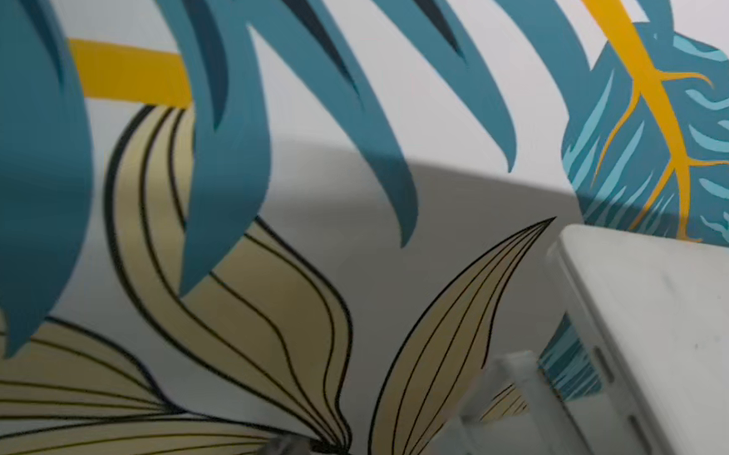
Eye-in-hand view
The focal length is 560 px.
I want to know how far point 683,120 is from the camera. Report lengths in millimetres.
292 millimetres.
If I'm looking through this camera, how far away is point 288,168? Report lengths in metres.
0.210 metres.
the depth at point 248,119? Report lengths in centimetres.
19.0 centimetres.
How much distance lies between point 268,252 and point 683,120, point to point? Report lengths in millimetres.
236 millimetres.
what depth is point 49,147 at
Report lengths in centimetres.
17.6 centimetres.
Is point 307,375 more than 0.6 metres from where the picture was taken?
No.
